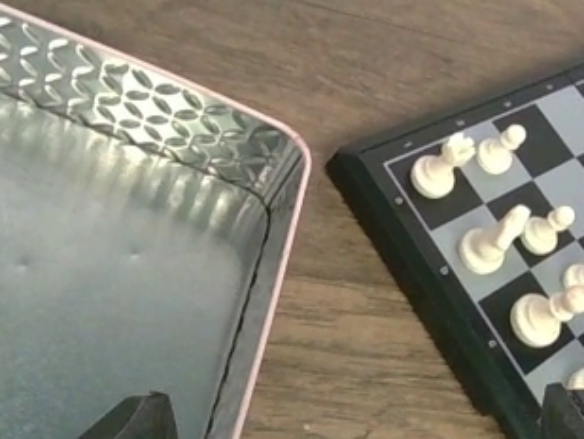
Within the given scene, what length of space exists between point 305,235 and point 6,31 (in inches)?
4.91

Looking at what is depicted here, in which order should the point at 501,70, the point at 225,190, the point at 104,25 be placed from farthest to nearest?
the point at 501,70 > the point at 104,25 > the point at 225,190

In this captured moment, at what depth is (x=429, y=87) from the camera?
341 millimetres

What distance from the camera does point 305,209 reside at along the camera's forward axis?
0.290 metres

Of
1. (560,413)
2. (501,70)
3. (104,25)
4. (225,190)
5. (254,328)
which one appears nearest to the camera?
(560,413)

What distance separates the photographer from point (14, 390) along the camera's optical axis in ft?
0.744

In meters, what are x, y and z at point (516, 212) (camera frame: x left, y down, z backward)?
(-0.081, -0.002, -0.261)

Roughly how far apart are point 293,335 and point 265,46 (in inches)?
5.07

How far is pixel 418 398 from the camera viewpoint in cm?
27.0

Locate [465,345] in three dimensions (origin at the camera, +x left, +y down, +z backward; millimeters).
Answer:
(-63, 45, -268)

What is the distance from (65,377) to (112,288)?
32mm

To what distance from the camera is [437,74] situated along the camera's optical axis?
0.347 metres

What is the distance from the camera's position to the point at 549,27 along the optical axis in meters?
0.393

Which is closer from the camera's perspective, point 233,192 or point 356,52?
point 233,192

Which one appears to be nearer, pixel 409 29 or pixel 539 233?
pixel 539 233

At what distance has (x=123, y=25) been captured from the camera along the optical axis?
301 mm

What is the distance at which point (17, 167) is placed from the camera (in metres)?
0.257

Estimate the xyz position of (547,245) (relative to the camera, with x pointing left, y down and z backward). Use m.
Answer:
(-0.103, 0.010, -0.292)

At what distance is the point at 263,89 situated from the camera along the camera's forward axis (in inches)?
12.17

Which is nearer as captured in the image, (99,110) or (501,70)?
(99,110)

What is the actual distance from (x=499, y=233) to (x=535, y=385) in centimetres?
5.7

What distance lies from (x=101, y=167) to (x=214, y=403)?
0.091 metres

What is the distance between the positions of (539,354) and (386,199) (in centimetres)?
8.2
